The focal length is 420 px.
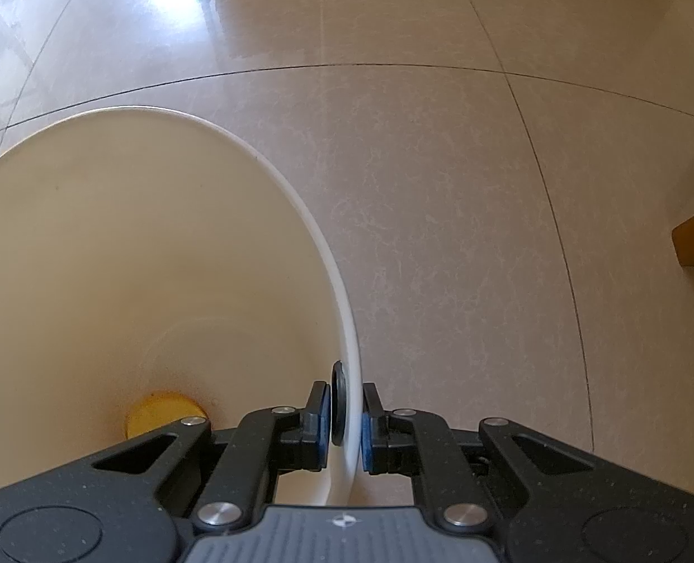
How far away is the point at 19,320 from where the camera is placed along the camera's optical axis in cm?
18.2

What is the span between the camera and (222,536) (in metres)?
0.052

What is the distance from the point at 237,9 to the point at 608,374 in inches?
29.54

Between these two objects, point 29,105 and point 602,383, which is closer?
point 602,383

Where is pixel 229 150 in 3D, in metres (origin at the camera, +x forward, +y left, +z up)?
(0.151, 0.045, 0.050)

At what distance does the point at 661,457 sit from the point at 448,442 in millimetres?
521

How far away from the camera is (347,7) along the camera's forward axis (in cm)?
56.9

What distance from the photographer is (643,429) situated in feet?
1.302

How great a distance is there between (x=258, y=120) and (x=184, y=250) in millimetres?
334

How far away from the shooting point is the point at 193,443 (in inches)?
3.07

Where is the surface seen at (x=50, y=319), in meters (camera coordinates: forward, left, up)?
(0.200, 0.173, -0.020)

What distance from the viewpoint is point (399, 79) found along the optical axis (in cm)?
52.3

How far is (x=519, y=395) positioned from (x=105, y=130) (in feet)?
1.392

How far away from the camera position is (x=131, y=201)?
0.618 ft

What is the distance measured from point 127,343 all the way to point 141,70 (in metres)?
0.479

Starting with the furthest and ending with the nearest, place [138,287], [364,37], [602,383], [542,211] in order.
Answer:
[364,37] → [542,211] → [602,383] → [138,287]

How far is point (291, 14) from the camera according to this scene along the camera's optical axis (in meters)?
0.559

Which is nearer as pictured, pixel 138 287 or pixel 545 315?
pixel 138 287

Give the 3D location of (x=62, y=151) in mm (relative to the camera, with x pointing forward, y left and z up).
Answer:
(153, 129, 61)

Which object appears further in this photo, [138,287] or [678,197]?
[678,197]

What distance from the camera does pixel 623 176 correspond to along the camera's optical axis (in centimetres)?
50.2

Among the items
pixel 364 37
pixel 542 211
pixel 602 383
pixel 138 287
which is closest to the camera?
pixel 138 287

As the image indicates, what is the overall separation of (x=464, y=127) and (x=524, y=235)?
163 millimetres
